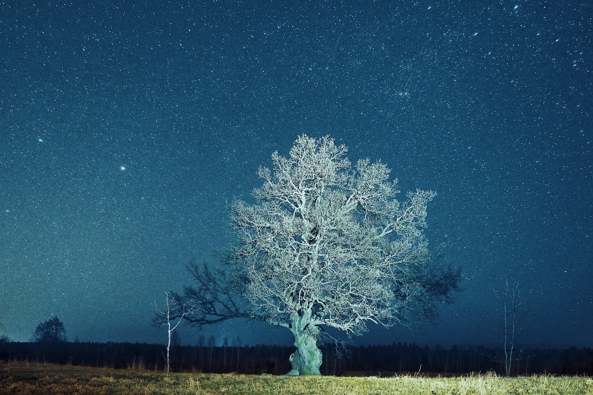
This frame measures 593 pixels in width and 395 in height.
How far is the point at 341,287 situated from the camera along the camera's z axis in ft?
64.6

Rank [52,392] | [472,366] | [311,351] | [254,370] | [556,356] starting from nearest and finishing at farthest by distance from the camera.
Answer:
[52,392] → [311,351] → [254,370] → [472,366] → [556,356]

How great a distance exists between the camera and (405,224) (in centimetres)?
2124

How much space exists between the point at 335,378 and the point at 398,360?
39.6 metres

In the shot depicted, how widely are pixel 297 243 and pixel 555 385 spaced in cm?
1146

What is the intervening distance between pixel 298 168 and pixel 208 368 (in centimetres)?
1910

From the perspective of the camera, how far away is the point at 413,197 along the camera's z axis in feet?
69.6

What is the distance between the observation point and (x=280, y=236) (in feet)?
68.2

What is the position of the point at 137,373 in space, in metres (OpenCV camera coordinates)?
(-5.79, 6.45, 16.33)

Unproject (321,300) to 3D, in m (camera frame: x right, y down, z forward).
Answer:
(1.10, 4.61, 19.88)

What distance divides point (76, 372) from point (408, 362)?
137 ft

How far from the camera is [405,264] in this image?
70.2 ft

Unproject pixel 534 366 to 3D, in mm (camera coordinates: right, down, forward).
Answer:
(24543, 17506, 45891)

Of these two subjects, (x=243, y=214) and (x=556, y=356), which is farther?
(x=556, y=356)

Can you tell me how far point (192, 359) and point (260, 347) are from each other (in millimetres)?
20929

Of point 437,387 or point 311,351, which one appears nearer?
point 437,387

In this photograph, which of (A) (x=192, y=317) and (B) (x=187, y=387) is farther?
(A) (x=192, y=317)

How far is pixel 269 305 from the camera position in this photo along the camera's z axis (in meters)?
19.2

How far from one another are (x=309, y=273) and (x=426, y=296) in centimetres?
677

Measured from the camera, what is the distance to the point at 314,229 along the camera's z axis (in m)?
20.9

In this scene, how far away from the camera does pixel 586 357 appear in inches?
1950

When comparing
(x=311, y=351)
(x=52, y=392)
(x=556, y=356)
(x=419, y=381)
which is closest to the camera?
(x=52, y=392)

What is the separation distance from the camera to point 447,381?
13707 millimetres
